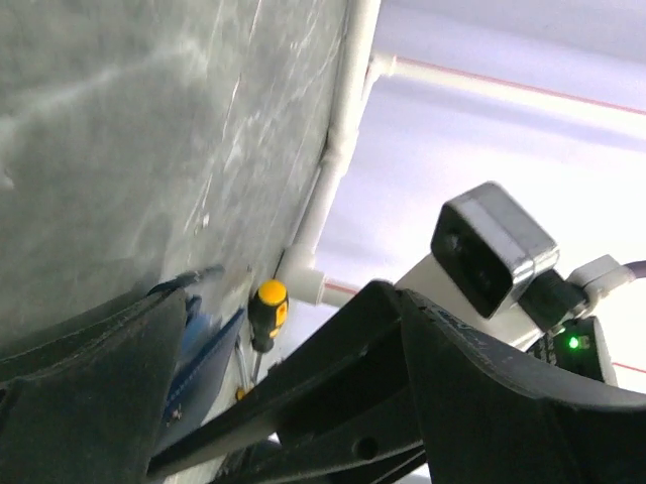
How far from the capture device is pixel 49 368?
0.250 feet

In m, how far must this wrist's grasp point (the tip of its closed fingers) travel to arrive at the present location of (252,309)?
0.200

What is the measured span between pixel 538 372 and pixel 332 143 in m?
0.433

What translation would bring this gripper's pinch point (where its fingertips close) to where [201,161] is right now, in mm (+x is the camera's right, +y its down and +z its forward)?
(-37, -50, 22)

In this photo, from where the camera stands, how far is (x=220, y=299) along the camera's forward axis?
0.258m

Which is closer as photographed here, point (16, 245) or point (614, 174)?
point (16, 245)

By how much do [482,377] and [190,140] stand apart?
123 millimetres

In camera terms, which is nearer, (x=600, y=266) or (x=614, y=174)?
(x=600, y=266)

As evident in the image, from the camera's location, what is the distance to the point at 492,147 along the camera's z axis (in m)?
0.809

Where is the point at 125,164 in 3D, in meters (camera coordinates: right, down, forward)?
(-0.055, -0.021, 0.119)

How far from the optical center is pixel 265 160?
0.267 m

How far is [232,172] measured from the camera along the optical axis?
21.2cm

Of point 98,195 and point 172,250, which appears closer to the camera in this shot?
point 98,195

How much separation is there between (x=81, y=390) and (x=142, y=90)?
78 mm

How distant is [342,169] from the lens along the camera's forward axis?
0.505m

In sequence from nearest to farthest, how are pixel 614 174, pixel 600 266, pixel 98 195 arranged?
pixel 98 195 < pixel 600 266 < pixel 614 174

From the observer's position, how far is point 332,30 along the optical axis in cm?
35.3

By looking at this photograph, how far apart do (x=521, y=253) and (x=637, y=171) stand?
80.4 cm

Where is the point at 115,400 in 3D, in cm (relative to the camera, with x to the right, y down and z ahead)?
(-4.5, 3.5, 9.3)

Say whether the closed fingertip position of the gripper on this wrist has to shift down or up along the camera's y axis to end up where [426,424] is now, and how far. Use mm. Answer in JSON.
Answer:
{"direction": "down", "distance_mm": 29}

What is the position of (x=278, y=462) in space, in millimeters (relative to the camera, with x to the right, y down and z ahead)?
(-17, 82, 161)

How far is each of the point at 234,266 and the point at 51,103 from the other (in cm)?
18.7

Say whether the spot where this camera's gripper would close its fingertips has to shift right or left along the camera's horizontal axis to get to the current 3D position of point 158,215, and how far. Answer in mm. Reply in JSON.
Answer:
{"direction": "left", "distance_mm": 45}

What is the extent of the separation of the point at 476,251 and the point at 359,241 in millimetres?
659

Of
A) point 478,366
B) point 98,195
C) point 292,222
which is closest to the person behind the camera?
point 478,366

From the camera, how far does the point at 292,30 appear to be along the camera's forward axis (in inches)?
9.48

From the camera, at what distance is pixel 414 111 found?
82.2 centimetres
